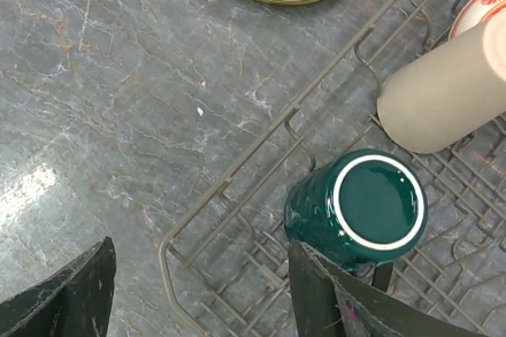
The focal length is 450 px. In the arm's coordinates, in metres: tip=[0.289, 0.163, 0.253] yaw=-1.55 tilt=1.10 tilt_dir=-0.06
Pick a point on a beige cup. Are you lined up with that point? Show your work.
Beige cup: at (460, 85)
Spot straight below the gripper: (164, 277)
Offset right in the image ≈ 0.213 m
Offset up in the image ≈ 0.136 m
Image right, in the arm's axes = (cos(yaw), sin(yaw)) = (cos(-1.55), sin(-1.55)) = (0.021, -1.000)
Image up, in the arm's axes = (-sin(yaw), cos(yaw)) = (1.000, 0.021)
Move = offset right × image right + offset up × image up = 0.213 × (0.021, -1.000) + 0.136 × (1.000, 0.021) = (0.140, -0.210) m
Target = tip + move = (0.289, 0.163) + (0.140, -0.210) = (0.429, -0.047) m
Distance to move = √(0.140² + (-0.210)²) = 0.252 m
Lined up (within 0.02 m)? 0.252 ≥ 0.02, so no
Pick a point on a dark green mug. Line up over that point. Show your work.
Dark green mug: at (359, 209)
Spot straight below the gripper: (164, 277)
Offset right in the image ≈ 0.131 m
Offset up in the image ≈ 0.043 m
Image right, in the arm's axes = (cos(yaw), sin(yaw)) = (cos(-1.55), sin(-1.55)) = (0.021, -1.000)
Image up, in the arm's axes = (-sin(yaw), cos(yaw)) = (1.000, 0.021)
Move = offset right × image right + offset up × image up = 0.131 × (0.021, -1.000) + 0.043 × (1.000, 0.021) = (0.046, -0.130) m
Target = tip + move = (0.289, 0.163) + (0.046, -0.130) = (0.335, 0.033) m
Distance to move = √(0.046² + (-0.130)²) = 0.138 m
Already lined up (within 0.02 m)? 0.138 ≥ 0.02, so no
